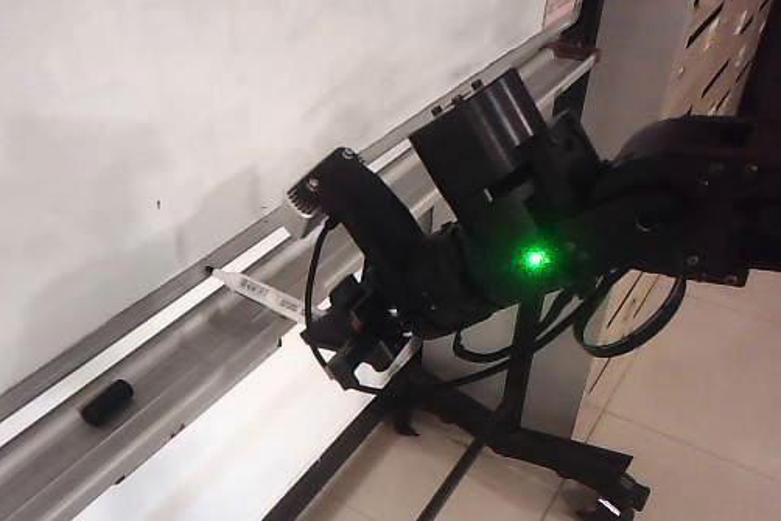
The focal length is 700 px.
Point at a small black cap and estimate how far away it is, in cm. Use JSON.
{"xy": [105, 400], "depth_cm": 44.9}
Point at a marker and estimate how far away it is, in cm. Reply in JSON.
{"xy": [265, 293], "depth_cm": 51.4}
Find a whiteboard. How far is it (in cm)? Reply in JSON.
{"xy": [94, 122], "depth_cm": 39.4}
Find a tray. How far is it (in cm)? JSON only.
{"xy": [47, 464], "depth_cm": 42.1}
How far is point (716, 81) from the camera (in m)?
1.50
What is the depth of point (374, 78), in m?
0.62
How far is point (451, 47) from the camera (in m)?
0.72
